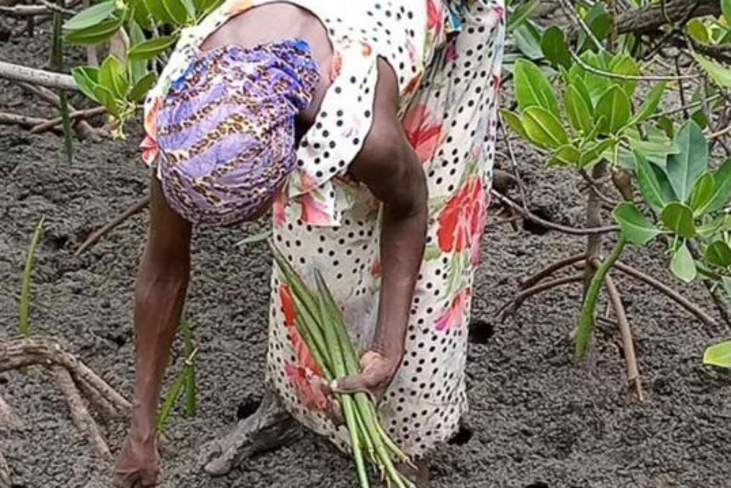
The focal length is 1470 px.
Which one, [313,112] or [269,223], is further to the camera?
[269,223]

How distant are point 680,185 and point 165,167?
760 millimetres

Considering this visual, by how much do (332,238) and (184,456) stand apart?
0.62 meters

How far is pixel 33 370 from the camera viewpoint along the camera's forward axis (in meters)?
2.80

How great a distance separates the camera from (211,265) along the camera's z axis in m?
3.10

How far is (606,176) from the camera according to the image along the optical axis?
291cm

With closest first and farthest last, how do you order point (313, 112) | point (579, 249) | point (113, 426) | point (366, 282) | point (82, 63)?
1. point (313, 112)
2. point (366, 282)
3. point (113, 426)
4. point (579, 249)
5. point (82, 63)

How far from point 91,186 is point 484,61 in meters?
1.42

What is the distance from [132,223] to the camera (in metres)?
3.24

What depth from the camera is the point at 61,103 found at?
120 inches

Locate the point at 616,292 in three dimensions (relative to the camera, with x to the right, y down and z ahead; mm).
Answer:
(477, 93, 2784)

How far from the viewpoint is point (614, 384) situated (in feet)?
9.10

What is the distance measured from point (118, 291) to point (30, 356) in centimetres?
42

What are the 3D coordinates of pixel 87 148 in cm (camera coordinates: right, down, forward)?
(-66, -23, 351)

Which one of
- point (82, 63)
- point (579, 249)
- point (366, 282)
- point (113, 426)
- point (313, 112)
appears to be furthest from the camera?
point (82, 63)

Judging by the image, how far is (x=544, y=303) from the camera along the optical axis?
3.02 meters

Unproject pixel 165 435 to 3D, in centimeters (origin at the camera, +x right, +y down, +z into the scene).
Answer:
(-36, 34, 265)

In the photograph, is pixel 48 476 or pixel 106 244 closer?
pixel 48 476

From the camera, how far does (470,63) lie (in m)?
2.19

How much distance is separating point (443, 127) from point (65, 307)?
112cm

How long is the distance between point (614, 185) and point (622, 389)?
39cm

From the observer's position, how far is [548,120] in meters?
2.03

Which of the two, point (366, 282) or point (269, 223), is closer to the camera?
point (366, 282)
